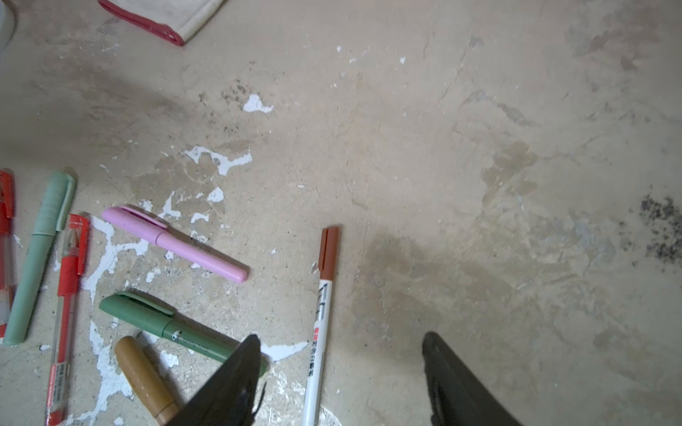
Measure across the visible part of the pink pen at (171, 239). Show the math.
Actual span ~ 13.6 cm
Edge pixels: (107, 208), (246, 277)
Apparent span = sqrt((246 - 107)**2 + (277 - 208)**2) = 155 px
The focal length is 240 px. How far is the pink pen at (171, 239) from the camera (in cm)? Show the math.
Distance = focal length * actual span / apparent span = 240 * 13.6 / 155 = 21.1 cm
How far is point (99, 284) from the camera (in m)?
0.200
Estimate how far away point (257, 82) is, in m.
0.256
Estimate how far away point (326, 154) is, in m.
0.228
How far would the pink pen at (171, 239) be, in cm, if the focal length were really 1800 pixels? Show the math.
Distance = focal length * actual span / apparent span = 1800 * 13.6 / 155 = 157.9 cm
